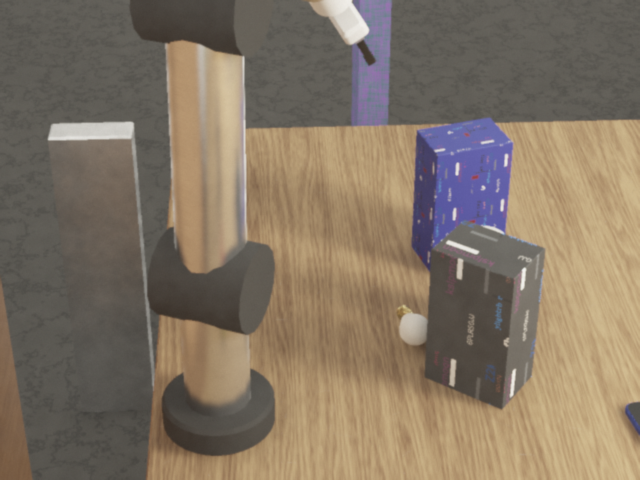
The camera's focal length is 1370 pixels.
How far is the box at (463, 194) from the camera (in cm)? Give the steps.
Actual span ≈ 11.5 cm
Opposite edges: (414, 192), (508, 197)
Span in pixels = √((508 - 414)² + (197 - 192)²) = 94 px
Depth = focal length · actual span / span in pixels = 1370 · 11.5 / 94 = 167.6 cm
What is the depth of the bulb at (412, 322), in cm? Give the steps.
Actual span ≈ 4.2 cm
Opposite edges: (410, 310), (416, 345)
Span in pixels = √((416 - 410)² + (345 - 310)²) = 36 px
Depth = focal length · actual span / span in pixels = 1370 · 4.2 / 36 = 159.8 cm
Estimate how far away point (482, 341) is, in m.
1.445
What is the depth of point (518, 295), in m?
1.405
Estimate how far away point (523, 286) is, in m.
1.409
